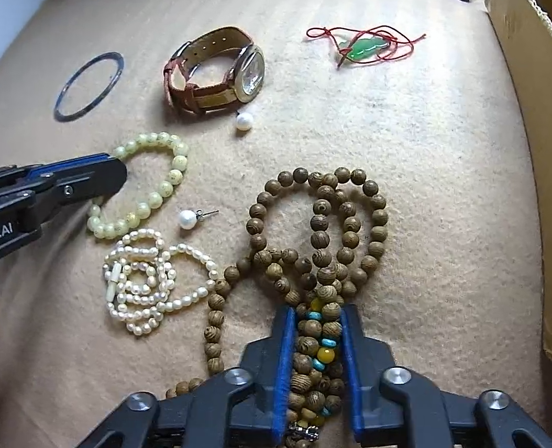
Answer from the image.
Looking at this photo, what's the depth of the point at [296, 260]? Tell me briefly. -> Its depth is about 4.9 inches.
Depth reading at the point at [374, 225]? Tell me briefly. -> Around 4.9 inches.
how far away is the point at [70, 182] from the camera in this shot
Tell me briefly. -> Roughly 5.2 inches from the viewpoint.
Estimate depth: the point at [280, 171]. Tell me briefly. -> Its depth is about 5.7 inches.
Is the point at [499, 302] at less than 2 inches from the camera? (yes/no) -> No.
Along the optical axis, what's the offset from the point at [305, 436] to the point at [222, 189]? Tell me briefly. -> The gap is 1.9 inches.
